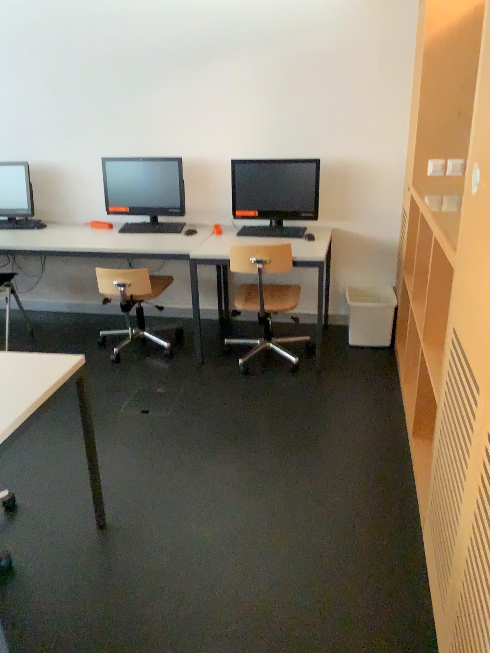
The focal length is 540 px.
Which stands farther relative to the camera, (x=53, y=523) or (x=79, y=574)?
(x=53, y=523)

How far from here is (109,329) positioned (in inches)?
162

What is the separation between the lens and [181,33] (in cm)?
354

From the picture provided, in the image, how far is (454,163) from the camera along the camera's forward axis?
9.98 feet

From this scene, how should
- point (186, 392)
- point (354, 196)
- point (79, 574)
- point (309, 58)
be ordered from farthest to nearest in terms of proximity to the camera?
1. point (354, 196)
2. point (309, 58)
3. point (186, 392)
4. point (79, 574)

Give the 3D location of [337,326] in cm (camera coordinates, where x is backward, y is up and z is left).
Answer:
(-404, -5, -69)

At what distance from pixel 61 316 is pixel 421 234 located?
109 inches

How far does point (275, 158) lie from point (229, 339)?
128cm

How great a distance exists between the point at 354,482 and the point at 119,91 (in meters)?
2.99

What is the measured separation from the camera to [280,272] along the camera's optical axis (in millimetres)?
3240

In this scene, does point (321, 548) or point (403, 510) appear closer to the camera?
point (321, 548)

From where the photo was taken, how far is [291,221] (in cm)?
363

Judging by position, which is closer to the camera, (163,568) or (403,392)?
(163,568)

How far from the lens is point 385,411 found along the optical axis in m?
2.92

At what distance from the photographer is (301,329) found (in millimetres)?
3832

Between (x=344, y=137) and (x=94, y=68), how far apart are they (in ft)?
5.82

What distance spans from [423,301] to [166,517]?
1545mm

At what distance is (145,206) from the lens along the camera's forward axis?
3.86 meters

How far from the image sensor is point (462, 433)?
1530mm

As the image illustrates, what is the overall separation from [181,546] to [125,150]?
112 inches

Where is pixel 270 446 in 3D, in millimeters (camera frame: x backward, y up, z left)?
(-2627, -614, -128)

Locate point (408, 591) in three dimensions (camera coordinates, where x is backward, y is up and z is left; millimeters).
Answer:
(-1824, -915, -552)

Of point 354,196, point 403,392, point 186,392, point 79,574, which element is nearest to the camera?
point 79,574
